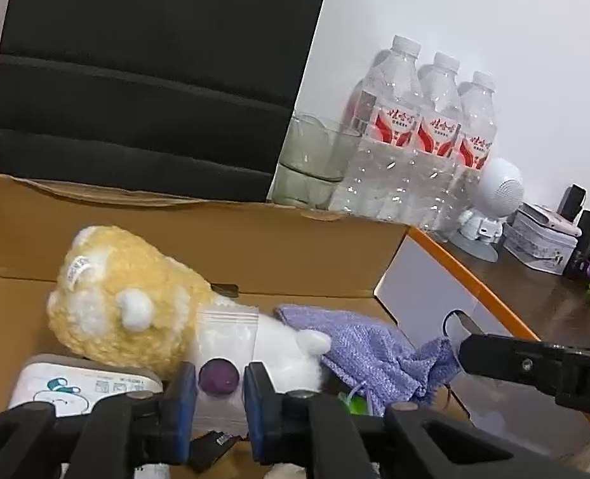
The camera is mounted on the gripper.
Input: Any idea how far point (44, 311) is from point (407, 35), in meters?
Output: 0.486
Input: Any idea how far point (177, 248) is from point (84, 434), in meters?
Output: 0.235
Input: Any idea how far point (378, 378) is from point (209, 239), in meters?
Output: 0.146
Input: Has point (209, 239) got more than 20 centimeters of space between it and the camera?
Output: Yes
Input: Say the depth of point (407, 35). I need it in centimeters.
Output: 52.1
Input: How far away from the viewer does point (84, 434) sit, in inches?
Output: 3.0
